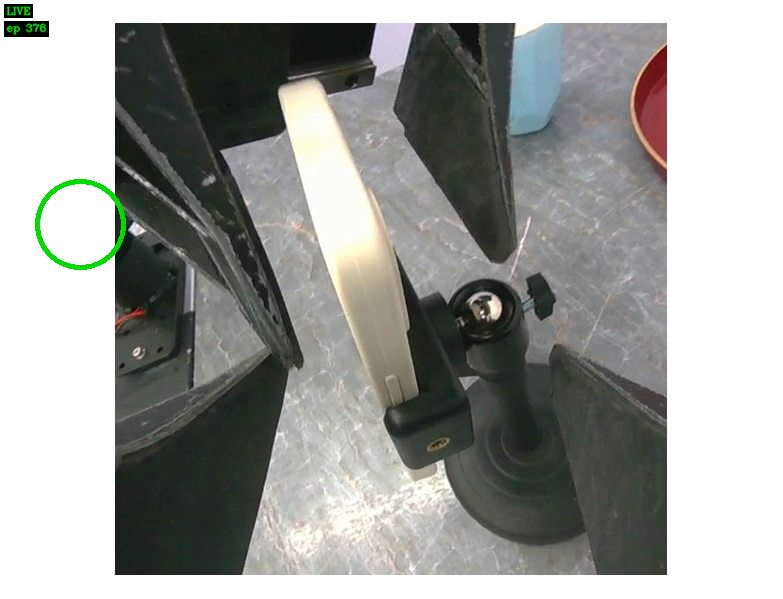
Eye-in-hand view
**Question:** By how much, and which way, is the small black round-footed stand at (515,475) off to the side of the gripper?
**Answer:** 5.7 centimetres to the right

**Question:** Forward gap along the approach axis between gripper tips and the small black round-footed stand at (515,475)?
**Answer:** ~1.5 centimetres

